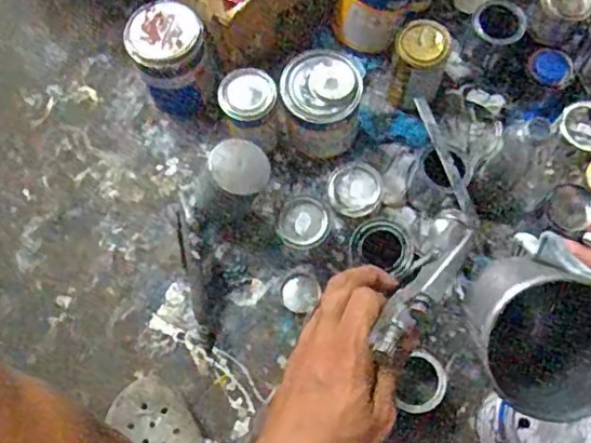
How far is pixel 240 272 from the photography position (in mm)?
842

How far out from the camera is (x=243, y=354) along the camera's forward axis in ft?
2.68

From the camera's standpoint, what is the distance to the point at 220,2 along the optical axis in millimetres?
915

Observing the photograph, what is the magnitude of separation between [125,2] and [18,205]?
13.89 inches

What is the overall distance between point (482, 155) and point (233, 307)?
412mm

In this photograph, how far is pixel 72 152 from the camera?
0.90 meters

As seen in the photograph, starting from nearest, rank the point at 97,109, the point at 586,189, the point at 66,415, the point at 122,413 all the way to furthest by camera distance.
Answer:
1. the point at 66,415
2. the point at 122,413
3. the point at 586,189
4. the point at 97,109

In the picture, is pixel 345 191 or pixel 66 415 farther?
pixel 345 191

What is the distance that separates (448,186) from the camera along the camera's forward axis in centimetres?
80.2

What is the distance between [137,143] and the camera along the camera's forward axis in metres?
0.91

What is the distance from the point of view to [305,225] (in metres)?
0.80

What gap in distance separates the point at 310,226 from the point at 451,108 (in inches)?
11.16

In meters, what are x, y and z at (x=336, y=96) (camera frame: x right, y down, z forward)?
(0.051, -0.155, 0.766)

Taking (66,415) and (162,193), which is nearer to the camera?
(66,415)

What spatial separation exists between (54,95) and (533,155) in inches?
27.84

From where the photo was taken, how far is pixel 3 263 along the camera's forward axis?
852 millimetres

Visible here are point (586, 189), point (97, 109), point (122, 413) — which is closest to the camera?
point (122, 413)

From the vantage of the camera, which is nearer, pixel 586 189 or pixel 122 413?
pixel 122 413

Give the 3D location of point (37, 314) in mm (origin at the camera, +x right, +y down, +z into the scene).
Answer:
(-344, 124, 834)

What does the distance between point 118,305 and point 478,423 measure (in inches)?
19.35

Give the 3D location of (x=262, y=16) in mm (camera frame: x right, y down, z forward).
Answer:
(-47, -288, 869)

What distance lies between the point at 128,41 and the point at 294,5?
0.788 feet

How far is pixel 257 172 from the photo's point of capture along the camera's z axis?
75.8 centimetres
